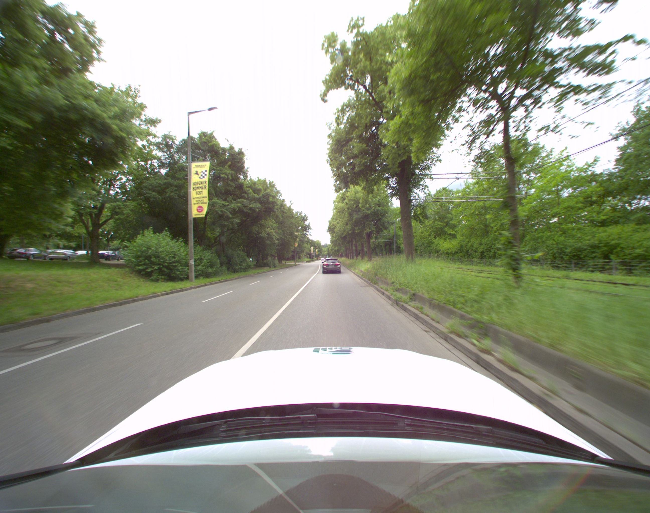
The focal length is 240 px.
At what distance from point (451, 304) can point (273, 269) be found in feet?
102

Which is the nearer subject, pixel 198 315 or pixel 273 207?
pixel 198 315

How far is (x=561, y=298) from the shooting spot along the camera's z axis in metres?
3.40

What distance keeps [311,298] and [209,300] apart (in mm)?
3769

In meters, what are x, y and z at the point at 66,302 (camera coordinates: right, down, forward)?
(-8.83, 1.57, 8.16)

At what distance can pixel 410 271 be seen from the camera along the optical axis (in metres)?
9.46

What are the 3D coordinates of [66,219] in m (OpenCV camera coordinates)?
(-10.46, -1.39, 9.66)

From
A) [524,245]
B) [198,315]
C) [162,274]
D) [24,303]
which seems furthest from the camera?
[524,245]

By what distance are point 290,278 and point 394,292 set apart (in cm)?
1088

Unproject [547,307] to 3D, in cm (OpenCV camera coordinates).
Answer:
(306, 73, 342)

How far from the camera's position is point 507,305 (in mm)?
4089

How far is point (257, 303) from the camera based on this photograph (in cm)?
824

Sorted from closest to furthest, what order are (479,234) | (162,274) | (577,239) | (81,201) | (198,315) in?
(198,315), (81,201), (162,274), (577,239), (479,234)

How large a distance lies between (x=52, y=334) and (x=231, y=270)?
20.4m

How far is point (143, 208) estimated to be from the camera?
87.2 feet

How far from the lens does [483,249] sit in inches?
1163

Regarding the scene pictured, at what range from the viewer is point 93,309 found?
818 cm

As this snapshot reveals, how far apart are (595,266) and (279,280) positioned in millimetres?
22313

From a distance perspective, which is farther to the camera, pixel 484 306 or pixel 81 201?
pixel 81 201

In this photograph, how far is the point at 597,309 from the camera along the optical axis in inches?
125

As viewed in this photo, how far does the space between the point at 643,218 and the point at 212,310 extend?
1051 inches

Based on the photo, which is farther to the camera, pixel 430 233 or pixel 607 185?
pixel 430 233

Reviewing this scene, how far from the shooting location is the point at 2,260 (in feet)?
57.8
